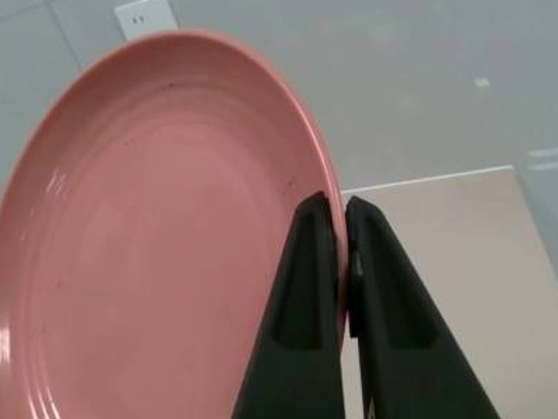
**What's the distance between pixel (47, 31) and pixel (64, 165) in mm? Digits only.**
627

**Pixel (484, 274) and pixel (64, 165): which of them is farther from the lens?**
pixel (484, 274)

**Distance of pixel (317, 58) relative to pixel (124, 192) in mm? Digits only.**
521

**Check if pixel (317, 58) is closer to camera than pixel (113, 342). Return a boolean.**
false

